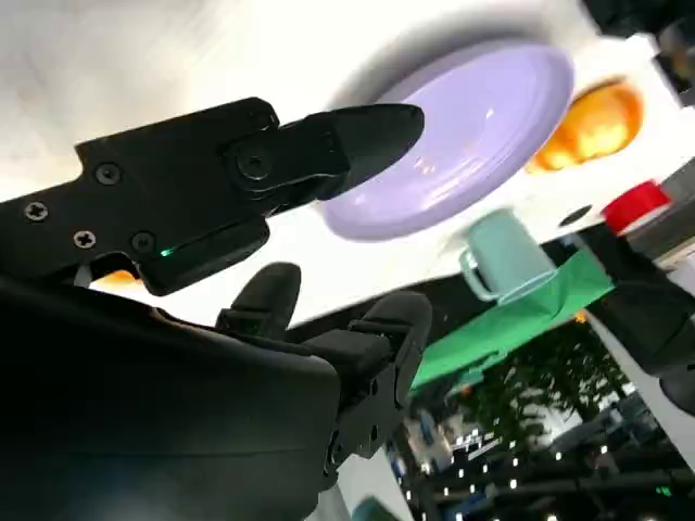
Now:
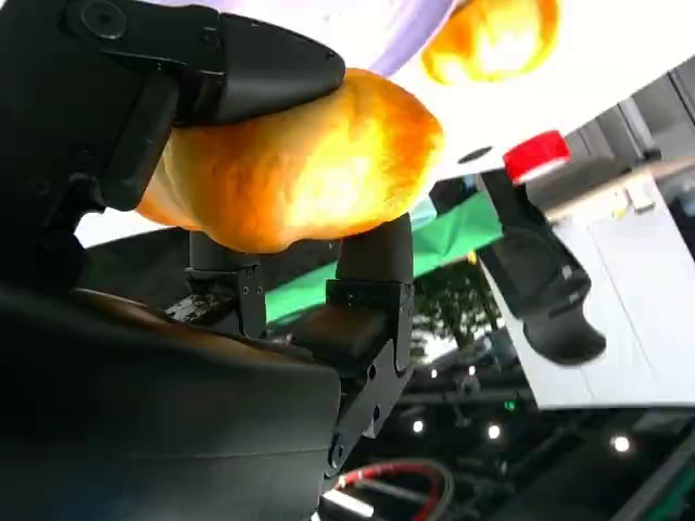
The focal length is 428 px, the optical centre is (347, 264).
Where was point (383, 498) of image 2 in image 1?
out of view
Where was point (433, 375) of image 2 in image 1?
[558, 457]
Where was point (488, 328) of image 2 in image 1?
[613, 397]
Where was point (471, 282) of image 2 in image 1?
[583, 346]
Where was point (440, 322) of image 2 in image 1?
[556, 394]
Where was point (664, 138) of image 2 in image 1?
out of view
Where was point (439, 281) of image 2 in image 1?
[547, 348]
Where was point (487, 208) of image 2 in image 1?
[592, 264]
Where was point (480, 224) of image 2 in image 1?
[588, 280]
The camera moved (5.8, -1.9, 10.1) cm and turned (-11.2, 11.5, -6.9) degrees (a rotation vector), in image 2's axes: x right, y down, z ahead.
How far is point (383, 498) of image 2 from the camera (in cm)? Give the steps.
Same point in image 1: out of view, so can't triangulate
Depth by eye ≈ 457.5 cm
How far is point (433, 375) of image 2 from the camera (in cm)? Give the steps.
Same point in image 1: (558, 457)
Lens distortion: small
Without the rotation = (558, 457) rotated by (11.2, -11.5, 6.9) degrees = (433, 370)
Shift in y = 370 − 375 = -5 px, too small to triangulate
Depth by eye ≈ 487.2 cm
